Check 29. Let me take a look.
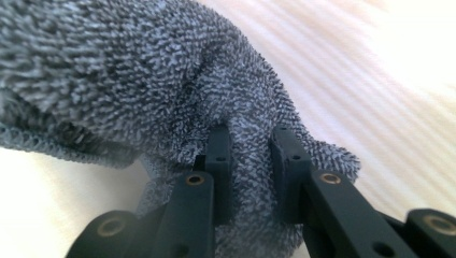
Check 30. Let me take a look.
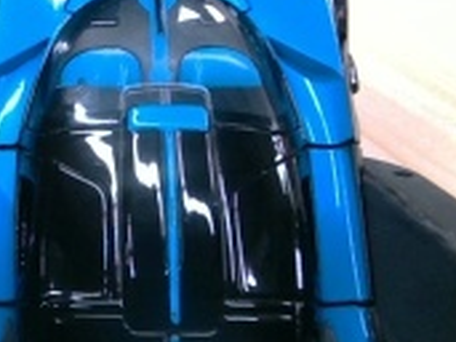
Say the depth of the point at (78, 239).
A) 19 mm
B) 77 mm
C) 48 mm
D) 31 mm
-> B
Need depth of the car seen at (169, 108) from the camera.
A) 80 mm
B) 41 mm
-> A
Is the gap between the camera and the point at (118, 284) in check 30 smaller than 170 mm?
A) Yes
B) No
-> A
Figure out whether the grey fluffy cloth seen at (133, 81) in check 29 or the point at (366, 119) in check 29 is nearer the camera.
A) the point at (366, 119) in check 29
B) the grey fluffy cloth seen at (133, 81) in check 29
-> B
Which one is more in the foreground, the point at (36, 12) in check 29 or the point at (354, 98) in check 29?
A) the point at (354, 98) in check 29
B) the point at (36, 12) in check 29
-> B
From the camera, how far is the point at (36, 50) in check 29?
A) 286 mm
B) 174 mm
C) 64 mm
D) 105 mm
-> C
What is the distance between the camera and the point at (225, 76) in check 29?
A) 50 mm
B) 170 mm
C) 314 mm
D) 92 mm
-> D
